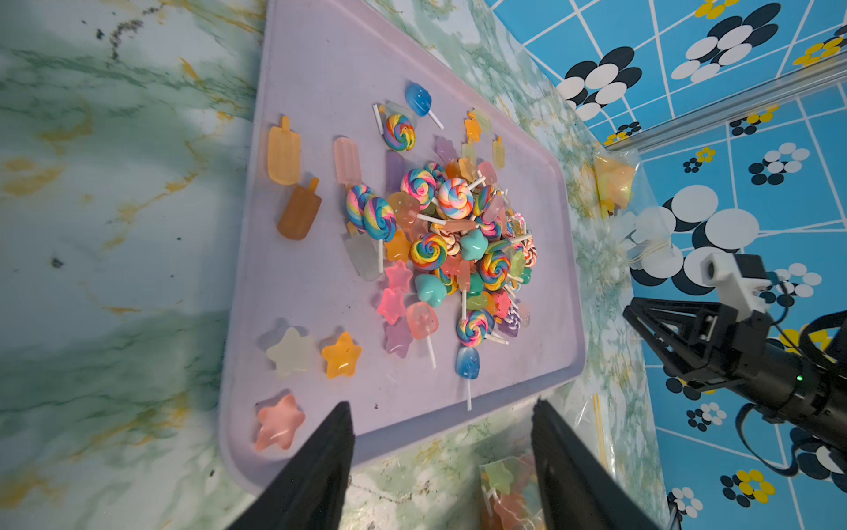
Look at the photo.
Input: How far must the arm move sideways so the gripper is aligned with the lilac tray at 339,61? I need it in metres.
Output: 0.066 to the left
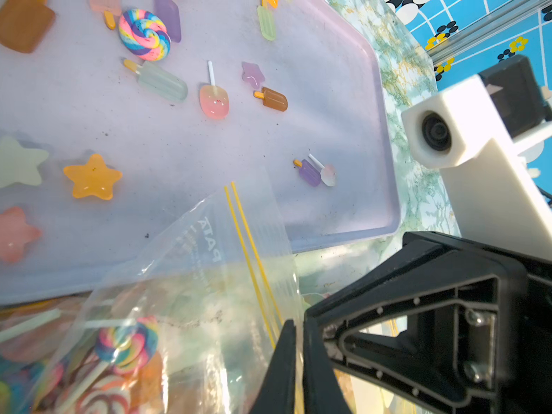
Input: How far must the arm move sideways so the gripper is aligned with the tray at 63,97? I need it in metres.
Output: 0.120 to the left
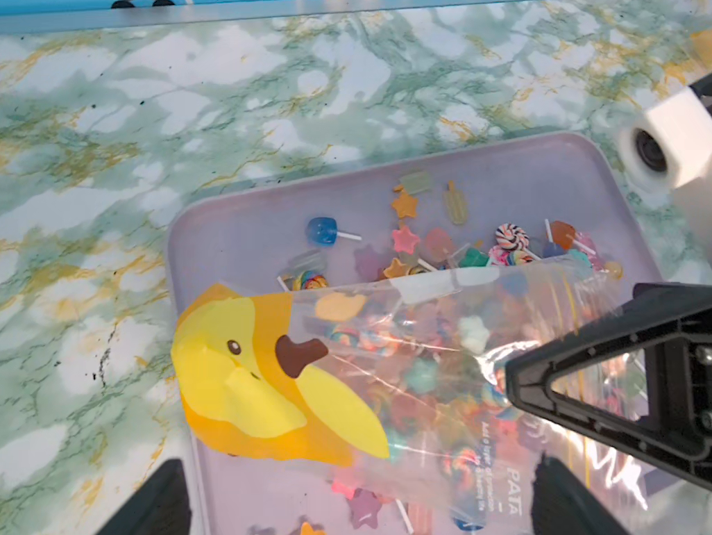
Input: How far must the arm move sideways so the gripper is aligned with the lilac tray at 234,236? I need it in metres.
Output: 0.086 to the left
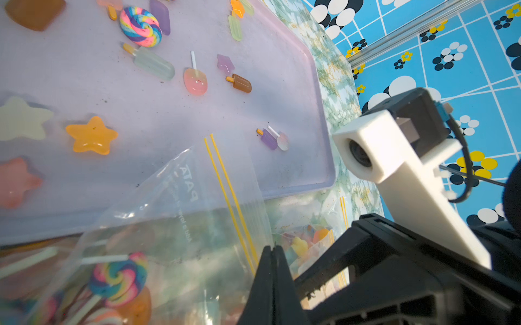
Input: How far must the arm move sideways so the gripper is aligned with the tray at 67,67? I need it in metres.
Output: 0.124 to the left
